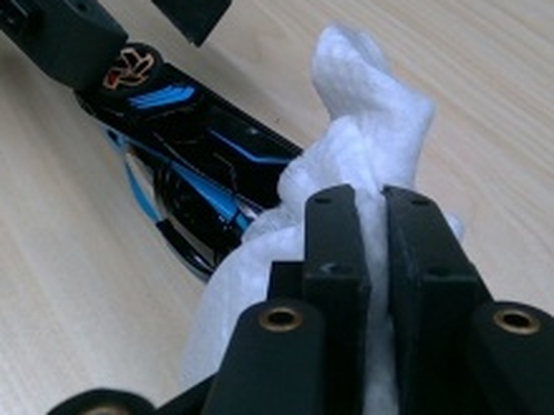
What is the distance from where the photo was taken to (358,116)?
95 mm

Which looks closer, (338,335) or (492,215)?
(338,335)

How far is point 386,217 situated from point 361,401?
0.101ft

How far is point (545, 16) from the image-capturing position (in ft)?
0.936

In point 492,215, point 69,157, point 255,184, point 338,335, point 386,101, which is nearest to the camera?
point 338,335

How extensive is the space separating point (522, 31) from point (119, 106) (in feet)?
0.700

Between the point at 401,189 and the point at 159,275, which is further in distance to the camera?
the point at 159,275

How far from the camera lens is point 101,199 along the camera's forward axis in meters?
0.212

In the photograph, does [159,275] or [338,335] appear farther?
[159,275]

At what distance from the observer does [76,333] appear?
7.07 inches

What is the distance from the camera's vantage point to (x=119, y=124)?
0.597 ft

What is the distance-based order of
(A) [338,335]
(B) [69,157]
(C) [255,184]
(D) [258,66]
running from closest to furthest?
1. (A) [338,335]
2. (C) [255,184]
3. (B) [69,157]
4. (D) [258,66]

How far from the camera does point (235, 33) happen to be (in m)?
0.277

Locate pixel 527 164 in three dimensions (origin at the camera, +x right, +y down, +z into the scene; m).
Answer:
(0.104, -0.018, 0.220)

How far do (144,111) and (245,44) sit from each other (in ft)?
0.356

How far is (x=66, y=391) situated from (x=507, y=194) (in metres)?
0.170

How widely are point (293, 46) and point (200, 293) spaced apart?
141mm

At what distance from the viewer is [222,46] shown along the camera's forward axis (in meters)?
0.270

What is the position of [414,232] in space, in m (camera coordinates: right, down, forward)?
(0.021, 0.004, 0.082)

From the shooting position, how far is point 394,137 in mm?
94

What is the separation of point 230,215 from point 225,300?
78mm

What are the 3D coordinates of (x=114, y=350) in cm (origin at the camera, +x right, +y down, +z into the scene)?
(-5.0, 4.5, 17.6)

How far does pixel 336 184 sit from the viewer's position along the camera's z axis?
94mm
